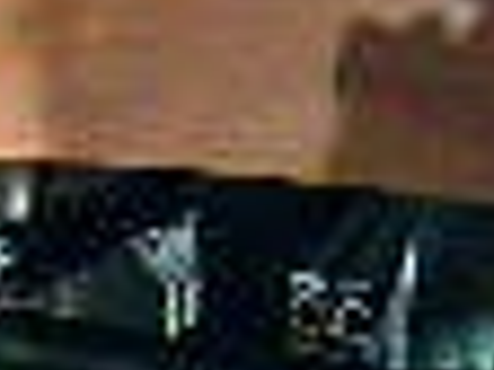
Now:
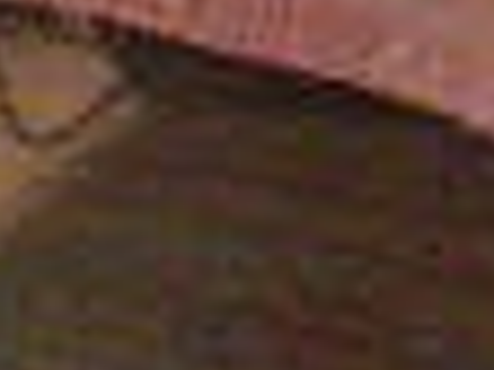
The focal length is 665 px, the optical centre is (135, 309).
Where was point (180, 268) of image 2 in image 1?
[385, 56]
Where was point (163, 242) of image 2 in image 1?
[377, 46]
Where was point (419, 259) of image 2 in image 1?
[482, 43]
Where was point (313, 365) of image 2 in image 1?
[444, 92]
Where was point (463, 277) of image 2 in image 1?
out of view
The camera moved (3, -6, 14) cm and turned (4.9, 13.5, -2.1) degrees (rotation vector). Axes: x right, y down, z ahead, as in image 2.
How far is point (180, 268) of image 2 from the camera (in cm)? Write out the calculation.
Same point in image 1: (385, 56)
Lens distortion: too large to triangulate
Depth: about 9.6 cm
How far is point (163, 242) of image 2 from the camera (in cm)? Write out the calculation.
Same point in image 1: (377, 46)
Lens distortion: too large to triangulate
Depth: about 9.6 cm
